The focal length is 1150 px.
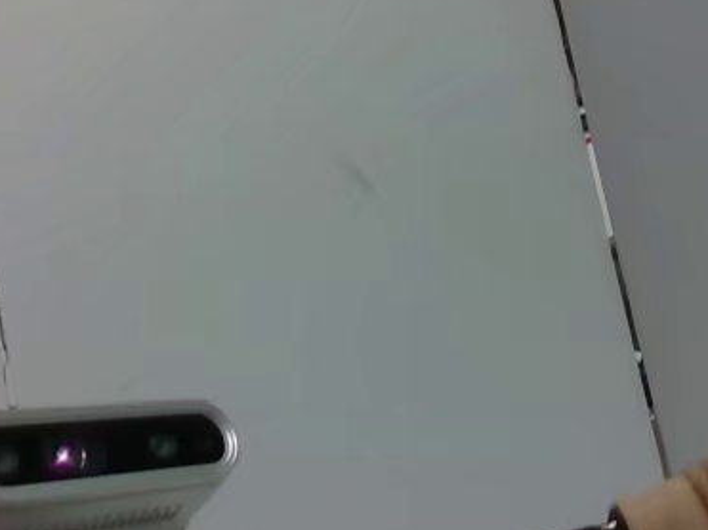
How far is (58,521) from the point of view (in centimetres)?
34.3

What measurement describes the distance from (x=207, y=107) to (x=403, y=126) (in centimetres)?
13.3

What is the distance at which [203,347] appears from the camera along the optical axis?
0.752m

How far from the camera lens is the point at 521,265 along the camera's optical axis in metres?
0.803

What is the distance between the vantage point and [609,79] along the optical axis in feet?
2.527

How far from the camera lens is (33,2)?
741mm

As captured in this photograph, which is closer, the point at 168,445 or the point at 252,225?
the point at 168,445

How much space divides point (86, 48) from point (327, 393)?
0.272 metres

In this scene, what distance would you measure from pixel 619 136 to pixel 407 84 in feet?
0.486

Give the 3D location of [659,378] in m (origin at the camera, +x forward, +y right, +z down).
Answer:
(0.798, 0.212, 0.079)

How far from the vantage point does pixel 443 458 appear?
0.783 m

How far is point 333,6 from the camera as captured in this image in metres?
0.779

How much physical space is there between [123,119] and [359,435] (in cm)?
25.9

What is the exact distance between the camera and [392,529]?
77.3cm

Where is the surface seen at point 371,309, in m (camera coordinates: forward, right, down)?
(0.778, 0.012, 0.030)

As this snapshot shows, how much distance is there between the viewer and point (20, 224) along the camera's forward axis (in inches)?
28.83

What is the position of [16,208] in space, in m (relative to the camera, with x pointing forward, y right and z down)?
(0.732, -0.210, -0.035)

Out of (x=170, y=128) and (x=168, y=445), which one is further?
(x=170, y=128)

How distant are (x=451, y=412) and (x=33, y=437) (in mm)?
476

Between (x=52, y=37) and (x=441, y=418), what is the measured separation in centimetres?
35.6
